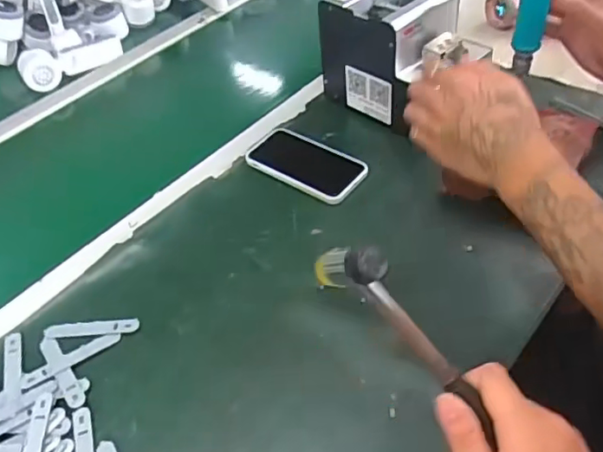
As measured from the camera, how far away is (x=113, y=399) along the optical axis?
50.9cm

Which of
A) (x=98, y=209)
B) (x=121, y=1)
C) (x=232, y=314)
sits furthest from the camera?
(x=98, y=209)

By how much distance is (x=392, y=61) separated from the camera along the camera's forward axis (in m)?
0.67

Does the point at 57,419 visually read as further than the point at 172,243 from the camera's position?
No

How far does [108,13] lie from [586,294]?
92.4 cm

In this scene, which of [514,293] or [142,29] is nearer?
[514,293]

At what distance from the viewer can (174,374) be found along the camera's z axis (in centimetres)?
52.7

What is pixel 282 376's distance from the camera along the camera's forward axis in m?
0.52

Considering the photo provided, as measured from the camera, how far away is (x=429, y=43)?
0.69 m

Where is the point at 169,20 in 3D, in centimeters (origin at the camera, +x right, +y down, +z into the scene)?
(-25.2, -39.3, 109.0)

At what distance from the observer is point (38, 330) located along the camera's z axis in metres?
0.57

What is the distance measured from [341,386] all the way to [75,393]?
0.784ft

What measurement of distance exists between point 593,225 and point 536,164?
0.07 metres

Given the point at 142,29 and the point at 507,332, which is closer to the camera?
the point at 507,332

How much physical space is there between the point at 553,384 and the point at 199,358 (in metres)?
0.39

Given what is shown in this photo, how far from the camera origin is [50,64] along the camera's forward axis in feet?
3.03

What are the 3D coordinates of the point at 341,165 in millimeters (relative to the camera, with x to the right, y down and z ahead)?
(49, -73, 688)

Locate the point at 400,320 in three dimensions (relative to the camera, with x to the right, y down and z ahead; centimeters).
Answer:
(6.3, 6.0, 36.1)

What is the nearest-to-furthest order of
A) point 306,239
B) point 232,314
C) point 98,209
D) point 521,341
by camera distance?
point 521,341, point 232,314, point 306,239, point 98,209

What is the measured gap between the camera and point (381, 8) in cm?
72.8

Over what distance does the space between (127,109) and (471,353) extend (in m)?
0.88

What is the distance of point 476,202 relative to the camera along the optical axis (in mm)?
623

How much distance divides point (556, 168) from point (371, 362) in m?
0.22
